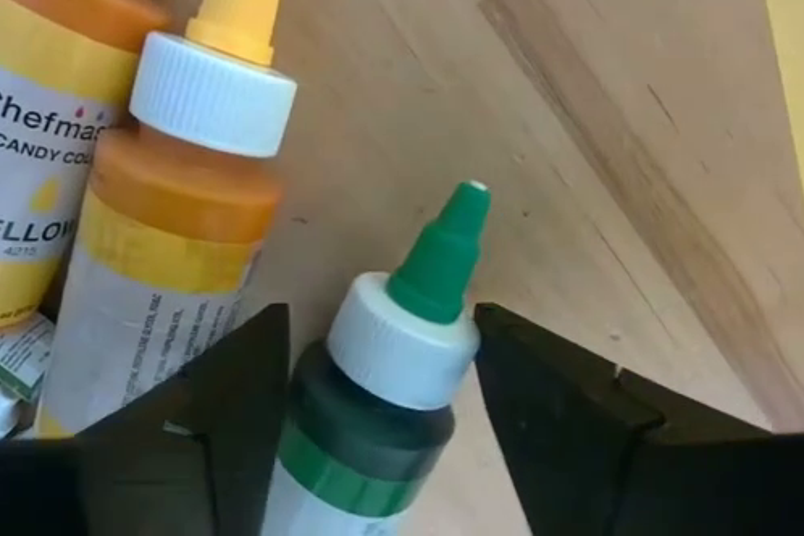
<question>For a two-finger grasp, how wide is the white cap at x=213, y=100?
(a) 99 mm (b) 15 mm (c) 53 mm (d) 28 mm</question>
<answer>(b)</answer>
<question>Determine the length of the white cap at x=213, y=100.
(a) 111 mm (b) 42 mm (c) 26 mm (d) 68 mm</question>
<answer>(c)</answer>
